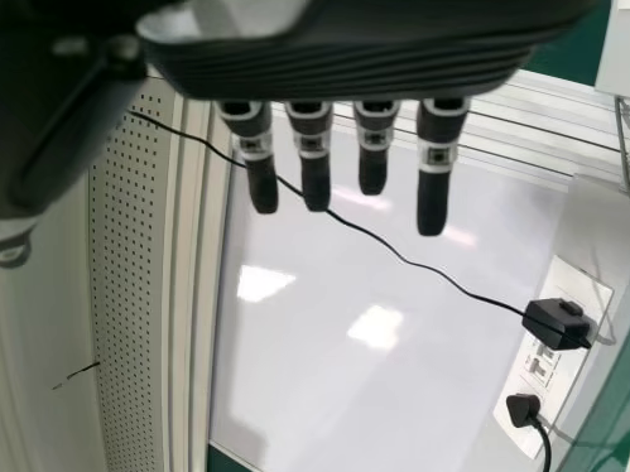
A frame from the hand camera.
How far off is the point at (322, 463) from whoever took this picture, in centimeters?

~74.0 cm.

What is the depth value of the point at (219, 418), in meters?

~0.864 m.

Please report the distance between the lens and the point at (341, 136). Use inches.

~24.7 in.

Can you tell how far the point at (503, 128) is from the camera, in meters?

~0.513 m.

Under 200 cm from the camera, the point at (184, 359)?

Yes.

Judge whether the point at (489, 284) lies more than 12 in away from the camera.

Yes.

